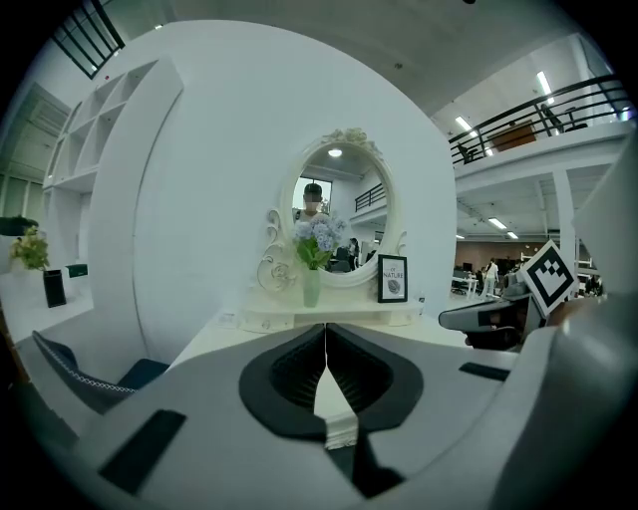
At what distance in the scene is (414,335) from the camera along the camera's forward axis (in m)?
0.486

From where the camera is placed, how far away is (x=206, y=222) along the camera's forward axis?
0.517m

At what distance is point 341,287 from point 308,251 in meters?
0.251

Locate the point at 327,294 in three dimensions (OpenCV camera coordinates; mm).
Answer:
(27, 169, 601)

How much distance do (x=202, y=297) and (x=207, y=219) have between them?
32.5 centimetres

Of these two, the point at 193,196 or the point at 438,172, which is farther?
the point at 438,172

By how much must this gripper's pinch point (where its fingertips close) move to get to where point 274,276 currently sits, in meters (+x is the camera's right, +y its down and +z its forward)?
(-0.179, 0.033, 0.429)

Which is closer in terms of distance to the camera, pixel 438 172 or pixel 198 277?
pixel 198 277

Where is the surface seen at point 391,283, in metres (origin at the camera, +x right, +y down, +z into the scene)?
(0.305, 0.131, 0.611)

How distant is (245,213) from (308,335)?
0.583 m

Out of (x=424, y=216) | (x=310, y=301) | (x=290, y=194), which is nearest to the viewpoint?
(x=310, y=301)

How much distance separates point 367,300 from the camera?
62.0 cm

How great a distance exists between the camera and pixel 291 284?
0.573 meters

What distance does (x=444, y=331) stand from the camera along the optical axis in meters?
0.489

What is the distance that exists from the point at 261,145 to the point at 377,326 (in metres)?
0.894

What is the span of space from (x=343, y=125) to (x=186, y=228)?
2.754 ft

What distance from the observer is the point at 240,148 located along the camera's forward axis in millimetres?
512

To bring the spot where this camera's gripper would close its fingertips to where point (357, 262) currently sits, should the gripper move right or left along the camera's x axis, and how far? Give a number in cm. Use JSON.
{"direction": "right", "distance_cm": 16.0}

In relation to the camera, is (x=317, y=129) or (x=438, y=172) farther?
(x=438, y=172)

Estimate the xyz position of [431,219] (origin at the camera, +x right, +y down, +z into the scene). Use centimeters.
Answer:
(64.5, -19.7, 75.5)

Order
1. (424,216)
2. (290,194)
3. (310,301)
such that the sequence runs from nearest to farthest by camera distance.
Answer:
(310,301)
(290,194)
(424,216)

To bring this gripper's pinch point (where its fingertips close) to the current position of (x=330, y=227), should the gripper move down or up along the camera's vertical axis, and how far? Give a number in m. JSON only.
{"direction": "up", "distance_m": 0.123}

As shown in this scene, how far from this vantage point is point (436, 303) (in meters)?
0.832

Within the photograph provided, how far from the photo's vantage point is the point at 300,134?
553 mm

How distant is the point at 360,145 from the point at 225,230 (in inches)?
26.93

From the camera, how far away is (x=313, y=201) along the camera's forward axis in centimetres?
60.8

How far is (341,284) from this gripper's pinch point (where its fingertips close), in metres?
0.505
